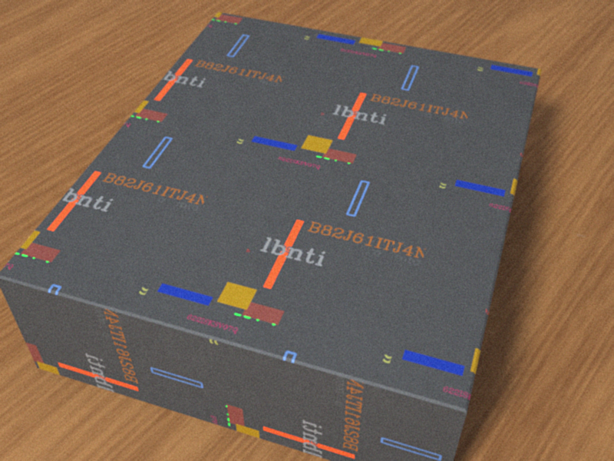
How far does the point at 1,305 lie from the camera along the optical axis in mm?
332

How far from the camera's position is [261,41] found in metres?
0.375

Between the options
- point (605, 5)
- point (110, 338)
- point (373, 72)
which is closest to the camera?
point (110, 338)

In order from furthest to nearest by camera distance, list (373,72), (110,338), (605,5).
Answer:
(605,5) > (373,72) > (110,338)

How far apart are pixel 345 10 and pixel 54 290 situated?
0.327 metres

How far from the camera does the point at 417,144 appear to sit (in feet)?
1.042

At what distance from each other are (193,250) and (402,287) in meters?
0.078

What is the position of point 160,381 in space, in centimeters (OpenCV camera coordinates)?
(-5.5, 5.7, 28.0)

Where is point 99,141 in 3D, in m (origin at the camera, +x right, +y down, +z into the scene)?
(-0.116, -0.049, 0.414)

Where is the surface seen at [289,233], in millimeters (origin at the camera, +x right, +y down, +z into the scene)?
(-7, 1, 281)

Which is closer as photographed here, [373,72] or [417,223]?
[417,223]

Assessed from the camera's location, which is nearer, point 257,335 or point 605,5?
point 257,335

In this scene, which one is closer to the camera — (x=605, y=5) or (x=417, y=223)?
(x=417, y=223)

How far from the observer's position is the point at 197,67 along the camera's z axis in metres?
0.360

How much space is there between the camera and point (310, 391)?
24.9cm

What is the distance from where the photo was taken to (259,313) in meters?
0.254

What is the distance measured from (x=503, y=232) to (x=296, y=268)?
0.262 feet

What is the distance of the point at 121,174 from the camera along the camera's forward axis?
0.305 meters

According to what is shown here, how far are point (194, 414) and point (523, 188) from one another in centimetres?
20.6

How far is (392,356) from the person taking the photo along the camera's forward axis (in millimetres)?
242

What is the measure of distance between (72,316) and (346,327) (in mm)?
100

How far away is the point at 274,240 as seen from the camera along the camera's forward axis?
0.912 ft

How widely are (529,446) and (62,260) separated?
7.43 inches
